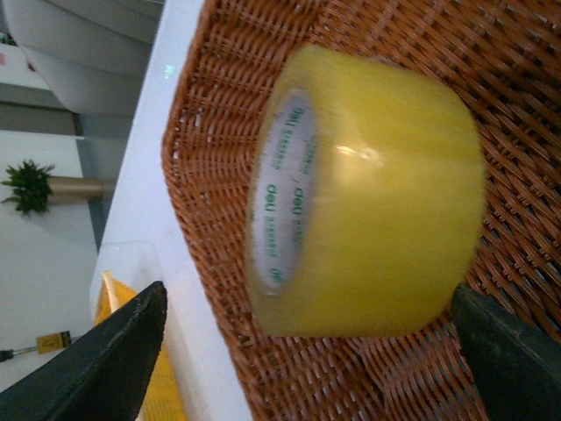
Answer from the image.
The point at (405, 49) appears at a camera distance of 17.2 cm.
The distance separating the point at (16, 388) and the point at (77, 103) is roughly 118.2 cm.
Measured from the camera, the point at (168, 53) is 43.8 cm away.
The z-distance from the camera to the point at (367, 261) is 9.5 cm.
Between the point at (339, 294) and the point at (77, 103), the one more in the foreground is the point at (339, 294).
